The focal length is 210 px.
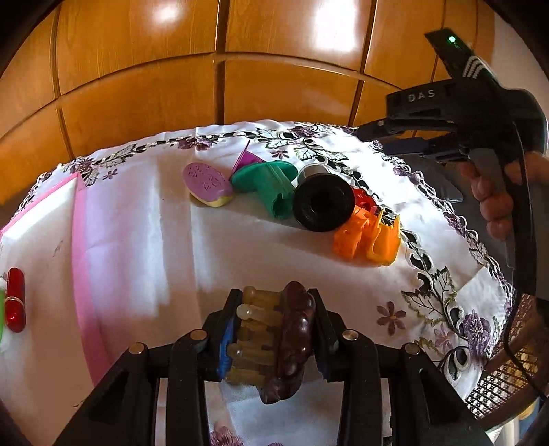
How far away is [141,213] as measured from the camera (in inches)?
7.22

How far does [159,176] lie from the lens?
0.231 metres

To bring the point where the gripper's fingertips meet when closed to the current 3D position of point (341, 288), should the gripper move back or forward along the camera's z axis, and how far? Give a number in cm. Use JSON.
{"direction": "forward", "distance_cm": 2.6}

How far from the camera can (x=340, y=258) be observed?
0.582 ft

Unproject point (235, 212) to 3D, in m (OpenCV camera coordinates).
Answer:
(-0.036, -0.027, 0.202)

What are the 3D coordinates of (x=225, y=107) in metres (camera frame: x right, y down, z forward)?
(-0.106, -0.297, 0.399)

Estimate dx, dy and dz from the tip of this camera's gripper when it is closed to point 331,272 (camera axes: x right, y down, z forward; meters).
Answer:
(0.048, -0.009, 0.036)

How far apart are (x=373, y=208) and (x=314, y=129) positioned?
0.276 m

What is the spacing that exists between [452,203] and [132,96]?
26.67 inches

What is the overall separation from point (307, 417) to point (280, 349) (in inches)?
2.42

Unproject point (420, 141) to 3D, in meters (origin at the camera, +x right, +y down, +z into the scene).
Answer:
(0.153, -0.102, 0.162)

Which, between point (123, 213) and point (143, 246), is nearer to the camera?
point (143, 246)

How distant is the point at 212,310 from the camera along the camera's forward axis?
131 millimetres

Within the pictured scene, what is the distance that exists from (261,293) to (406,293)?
5.26 inches

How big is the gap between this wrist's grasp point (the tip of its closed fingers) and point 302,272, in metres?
0.041

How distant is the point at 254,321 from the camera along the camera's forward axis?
93 millimetres

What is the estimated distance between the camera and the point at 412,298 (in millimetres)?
151

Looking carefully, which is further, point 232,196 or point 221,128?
point 221,128

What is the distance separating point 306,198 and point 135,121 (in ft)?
1.383

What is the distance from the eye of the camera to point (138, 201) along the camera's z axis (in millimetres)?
195

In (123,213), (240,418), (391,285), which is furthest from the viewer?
(123,213)

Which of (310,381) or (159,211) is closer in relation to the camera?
(310,381)

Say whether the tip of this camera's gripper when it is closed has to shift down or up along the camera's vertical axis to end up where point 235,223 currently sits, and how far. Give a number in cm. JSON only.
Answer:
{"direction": "up", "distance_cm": 5.0}

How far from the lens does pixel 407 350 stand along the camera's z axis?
61mm

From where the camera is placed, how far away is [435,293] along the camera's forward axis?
6.11 inches

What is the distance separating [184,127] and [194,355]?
1.556 feet

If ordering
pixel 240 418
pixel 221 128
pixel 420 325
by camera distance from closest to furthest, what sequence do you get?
1. pixel 240 418
2. pixel 420 325
3. pixel 221 128
